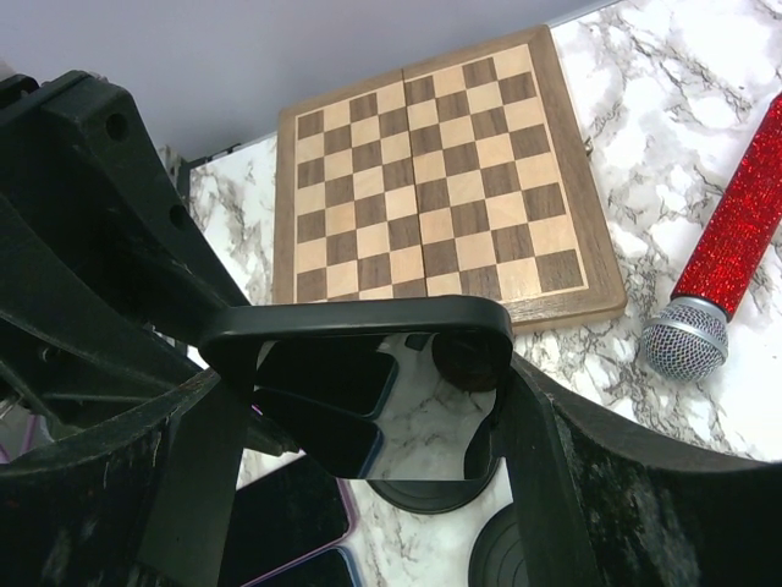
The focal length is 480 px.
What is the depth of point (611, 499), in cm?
6.6
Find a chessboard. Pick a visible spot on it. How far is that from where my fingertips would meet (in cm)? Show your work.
Where the fingertips would meet: pixel (374, 359), depth ≈ 14.9 cm
Chessboard: pixel (435, 177), depth ≈ 42.6 cm
Forward = object depth - fingertip depth = 42.6 - 14.9 = 27.7 cm
Right of the fingertips ≈ 4.3 cm
Down from the fingertips ≈ -12.4 cm
Straight-line distance = sqrt(forward^2 + right^2 + down^2) = sqrt(27.7^2 + 4.3^2 + (-12.4)^2) = 30.7 cm
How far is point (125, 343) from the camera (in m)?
0.137
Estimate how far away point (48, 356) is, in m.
0.151
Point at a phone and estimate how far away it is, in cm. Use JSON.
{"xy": [291, 514], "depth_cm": 37.8}
